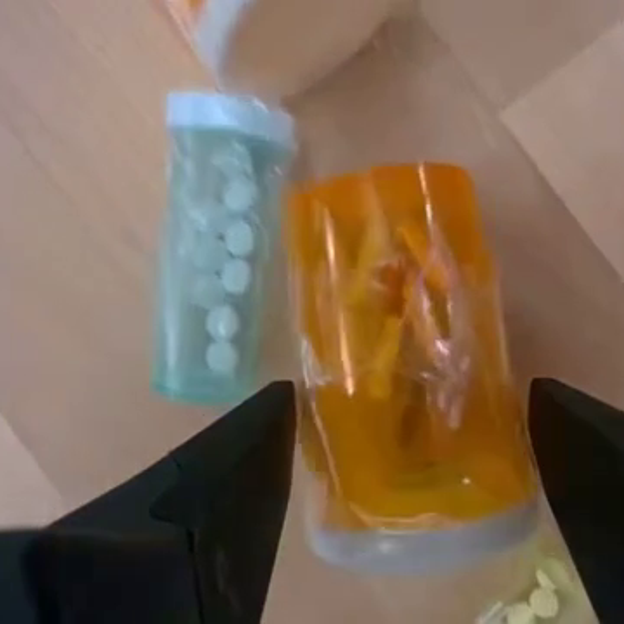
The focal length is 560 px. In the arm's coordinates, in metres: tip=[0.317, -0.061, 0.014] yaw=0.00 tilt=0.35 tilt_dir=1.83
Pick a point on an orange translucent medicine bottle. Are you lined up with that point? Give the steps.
Orange translucent medicine bottle: pixel (415, 442)
Spot straight below the gripper: (425, 405)
Offset right in the image: about -0.001 m
Offset up in the image: about -0.005 m
Image right, in the arm's axes = (cos(yaw), sin(yaw)) = (cos(0.00), sin(0.00)) = (1.000, 0.000)
Image up, in the arm's axes = (-sin(yaw), cos(yaw)) = (0.000, 1.000)
Move = offset right * image right + offset up * image up = -0.001 * (1.000, 0.000) + (-0.005) * (0.000, 1.000) = (-0.001, -0.005) m
Goal = tip + move = (0.317, -0.061) + (-0.001, -0.005) = (0.316, -0.066) m
Distance to move = sqrt((-0.001)^2 + (-0.005)^2) = 0.005 m
Lined up (within 0.02 m)? 0.005 < 0.02, so yes
